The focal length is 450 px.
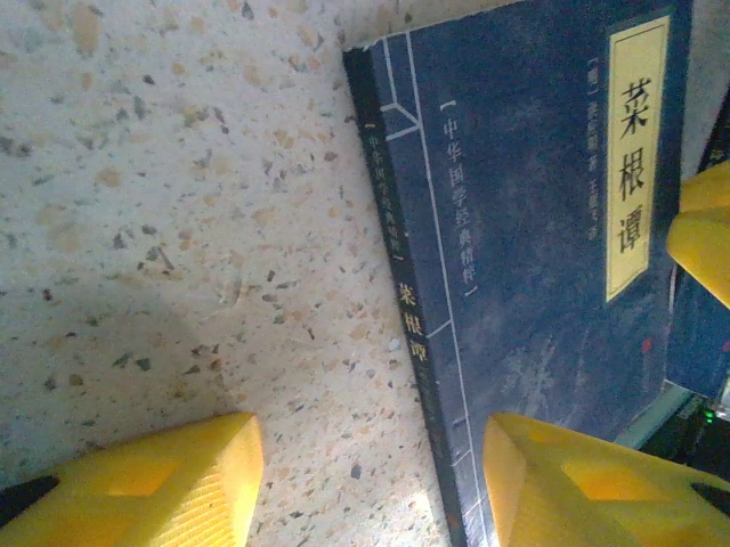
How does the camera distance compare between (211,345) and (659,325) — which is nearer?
(211,345)

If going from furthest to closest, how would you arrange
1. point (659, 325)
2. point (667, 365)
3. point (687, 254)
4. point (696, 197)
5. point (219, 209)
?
point (667, 365) → point (659, 325) → point (696, 197) → point (687, 254) → point (219, 209)

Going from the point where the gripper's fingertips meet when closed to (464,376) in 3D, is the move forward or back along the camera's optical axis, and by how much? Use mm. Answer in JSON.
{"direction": "forward", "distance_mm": 29}

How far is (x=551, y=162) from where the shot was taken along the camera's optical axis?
121 mm

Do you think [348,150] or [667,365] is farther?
[667,365]

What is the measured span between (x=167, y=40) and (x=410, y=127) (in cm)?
4.5

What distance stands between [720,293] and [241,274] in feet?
0.510

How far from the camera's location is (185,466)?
67 millimetres

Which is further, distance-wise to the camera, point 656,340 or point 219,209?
point 656,340

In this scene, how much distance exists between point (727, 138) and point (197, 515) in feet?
0.985

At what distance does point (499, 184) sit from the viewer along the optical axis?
10.9 cm

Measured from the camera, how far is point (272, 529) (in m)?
0.103

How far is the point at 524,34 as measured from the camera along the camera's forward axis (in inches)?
4.00

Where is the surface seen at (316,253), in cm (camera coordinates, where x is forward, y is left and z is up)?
(9.3, 1.0, 0.4)

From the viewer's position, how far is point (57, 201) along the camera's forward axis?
62mm

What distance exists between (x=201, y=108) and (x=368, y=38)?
38 mm

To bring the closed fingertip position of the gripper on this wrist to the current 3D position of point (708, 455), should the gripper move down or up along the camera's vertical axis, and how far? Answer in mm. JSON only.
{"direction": "down", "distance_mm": 105}

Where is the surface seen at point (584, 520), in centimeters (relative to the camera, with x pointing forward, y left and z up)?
(5.4, -2.7, -3.0)

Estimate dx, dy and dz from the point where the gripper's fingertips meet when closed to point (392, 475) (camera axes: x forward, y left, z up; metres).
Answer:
(0.036, -0.007, -0.025)

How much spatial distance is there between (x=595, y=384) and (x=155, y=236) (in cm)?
17.5

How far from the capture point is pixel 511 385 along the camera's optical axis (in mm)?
138

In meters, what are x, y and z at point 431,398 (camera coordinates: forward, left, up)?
(0.122, -0.018, -0.034)

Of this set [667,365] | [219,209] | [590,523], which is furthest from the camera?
[667,365]

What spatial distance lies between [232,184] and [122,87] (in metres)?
0.021

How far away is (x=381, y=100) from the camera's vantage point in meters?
0.083

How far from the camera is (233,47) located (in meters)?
0.072

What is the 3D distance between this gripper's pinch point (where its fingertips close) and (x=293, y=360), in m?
0.023
